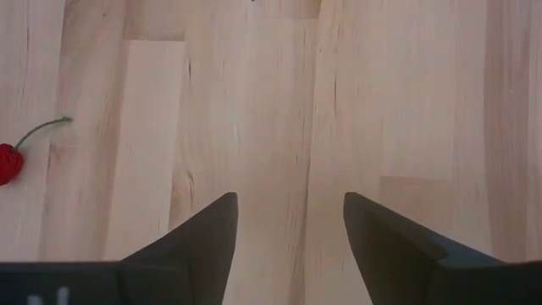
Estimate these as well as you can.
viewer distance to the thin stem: 19.9 centimeters
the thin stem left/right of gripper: left
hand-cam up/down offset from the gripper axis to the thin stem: 1.0 centimeters up
